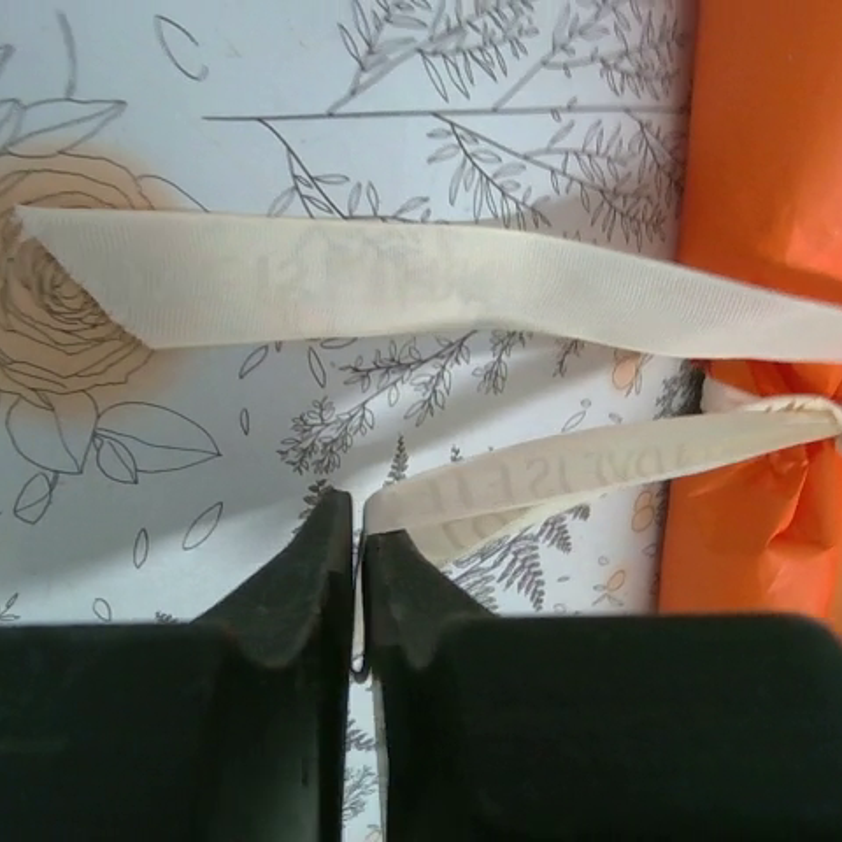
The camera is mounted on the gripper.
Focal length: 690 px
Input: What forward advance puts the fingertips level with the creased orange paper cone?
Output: 2.7 inches
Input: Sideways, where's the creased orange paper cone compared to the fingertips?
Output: right: 3.9 inches
